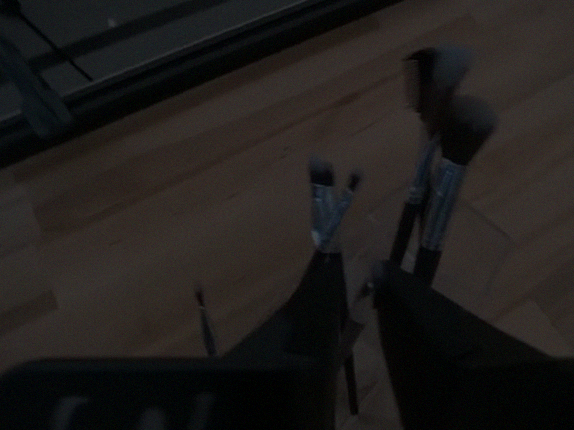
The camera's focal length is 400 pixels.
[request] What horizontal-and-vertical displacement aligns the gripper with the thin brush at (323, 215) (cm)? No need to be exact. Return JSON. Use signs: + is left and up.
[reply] {"left_cm": 1, "up_cm": 0}
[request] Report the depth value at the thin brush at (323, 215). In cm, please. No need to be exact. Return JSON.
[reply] {"answer_cm": 16}
